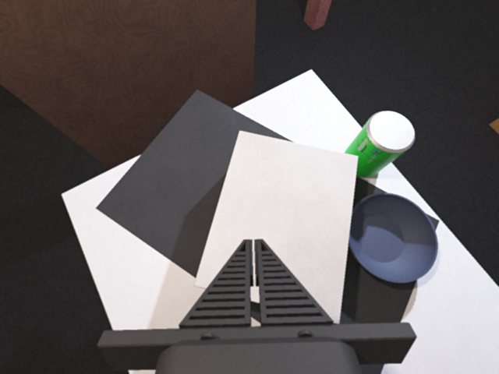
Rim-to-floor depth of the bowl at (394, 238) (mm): 38mm
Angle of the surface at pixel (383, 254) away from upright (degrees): 90°
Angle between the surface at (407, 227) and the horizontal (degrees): 40°
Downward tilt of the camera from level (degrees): 71°
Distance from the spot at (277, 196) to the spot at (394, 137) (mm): 202mm
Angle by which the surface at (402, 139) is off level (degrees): 0°
